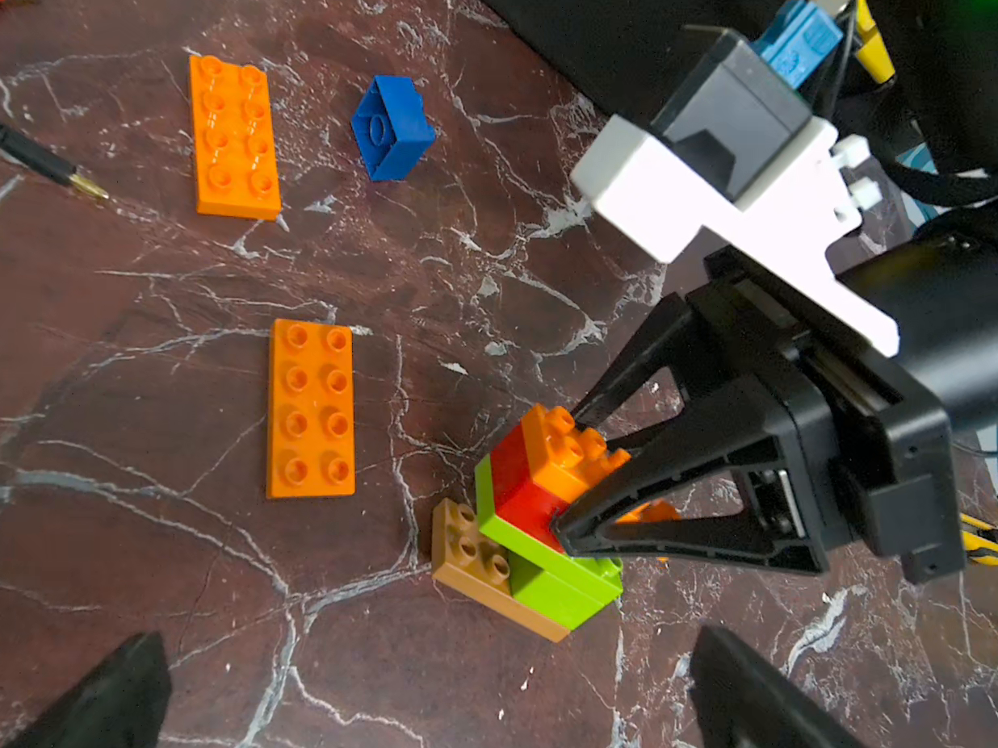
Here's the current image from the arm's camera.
If a person described the small blue brick at <394, 134> as being to the left of the small green lego brick at <593, 578> here, did they get it right?
Yes.
Taking the top-left corner as the origin, which would have the minimum y pixel coordinate, the small green lego brick at <593, 578> or the small blue brick at <394, 134>?
The small blue brick.
Suppose the wrist-camera picture is spun 180 degrees. Of the small blue brick at <394, 134> or the small green lego brick at <593, 578>, which ends up closer to the image's bottom?
The small blue brick.
If I'm looking into the lens and want the small blue brick at <394, 134> moved next to the small green lego brick at <593, 578>, do I move it to my left or right?
Left.
